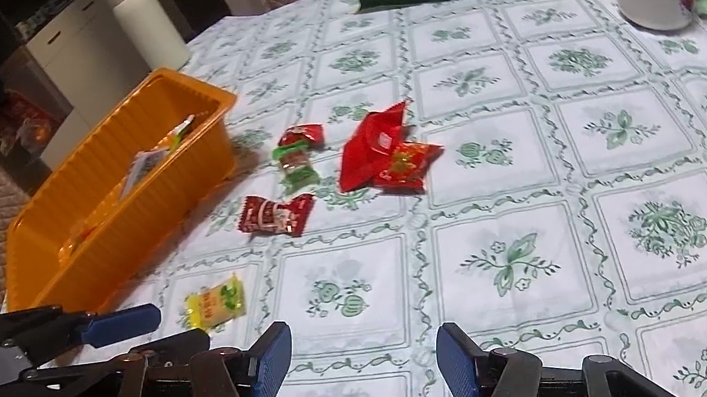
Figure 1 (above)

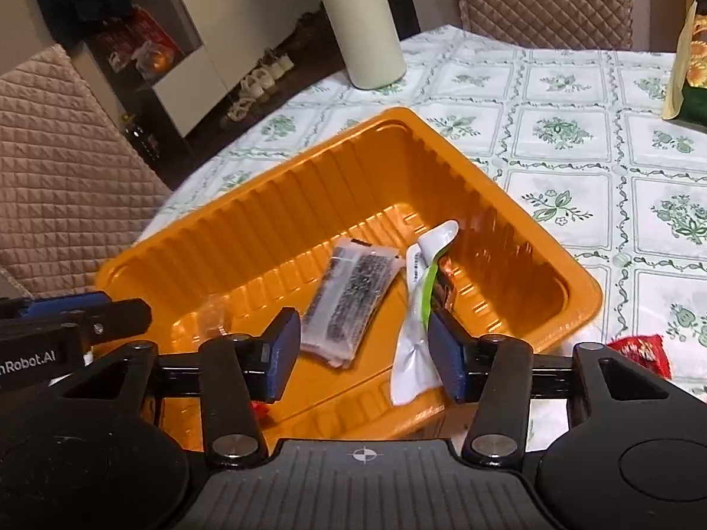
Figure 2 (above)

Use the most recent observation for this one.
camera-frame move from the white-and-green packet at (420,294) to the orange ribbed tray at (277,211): 0.096 m left, 0.048 m up and 0.068 m forward
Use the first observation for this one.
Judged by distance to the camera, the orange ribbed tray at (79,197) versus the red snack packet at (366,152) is farther.
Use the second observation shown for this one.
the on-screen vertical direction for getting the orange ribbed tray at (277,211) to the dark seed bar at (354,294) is down
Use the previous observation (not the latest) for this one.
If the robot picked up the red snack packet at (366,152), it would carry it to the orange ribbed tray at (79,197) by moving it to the left in the frame.
